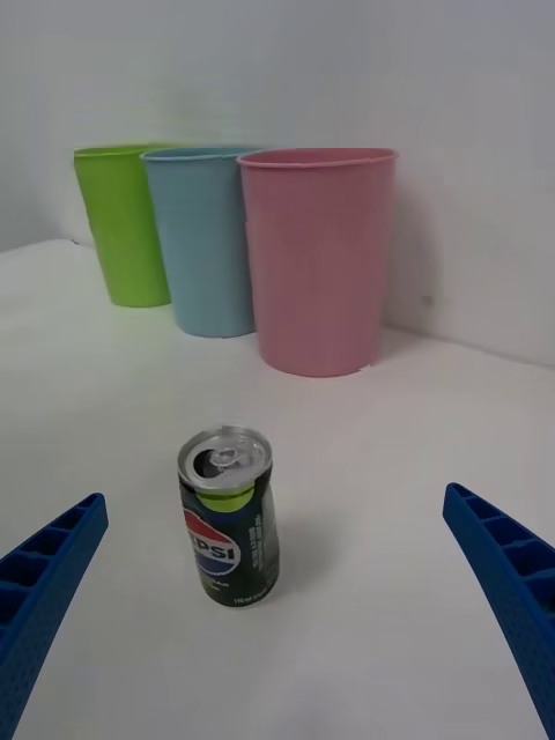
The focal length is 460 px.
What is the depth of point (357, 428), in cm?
43.0
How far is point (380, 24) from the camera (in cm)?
46.5
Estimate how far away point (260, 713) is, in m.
0.230
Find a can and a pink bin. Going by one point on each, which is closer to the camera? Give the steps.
Can: pixel (228, 513), depth ≈ 23.5 cm
Pink bin: pixel (317, 256), depth ≈ 44.1 cm
Compare the depths: 23.5 < 44.1
Closer: can
